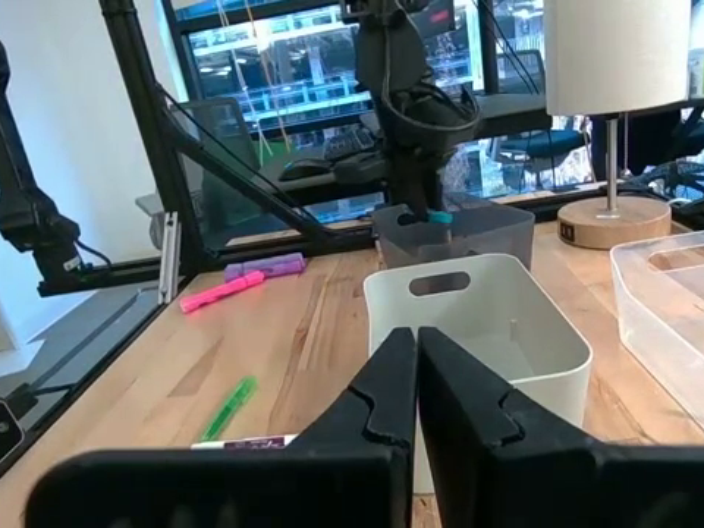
Checking the spot at (x=217, y=310) against the spot at (x=374, y=385), the one with less depth is the spot at (x=374, y=385).
In this image, the depth of the spot at (x=78, y=131) is roughly 3.165 m.
The spot at (x=0, y=434) sits 0.405 m from the camera.
From the viewpoint of this photo, the spot at (x=351, y=232) is 0.789 m away.
Between the spot at (x=253, y=408) and the spot at (x=352, y=415), the one closer to the camera is the spot at (x=352, y=415).
The distance separating the spot at (x=78, y=131) and the spot at (x=0, y=434) is roughly 3.290 m.
